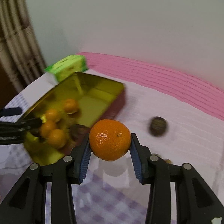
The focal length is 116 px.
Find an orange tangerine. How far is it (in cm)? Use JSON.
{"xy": [109, 133], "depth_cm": 9.9}
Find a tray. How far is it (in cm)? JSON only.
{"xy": [103, 84], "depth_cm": 29.5}
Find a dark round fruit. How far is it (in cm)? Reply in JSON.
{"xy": [158, 126], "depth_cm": 19.8}
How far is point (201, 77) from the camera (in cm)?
29.2
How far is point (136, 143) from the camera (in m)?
0.10
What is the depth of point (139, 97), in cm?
28.5
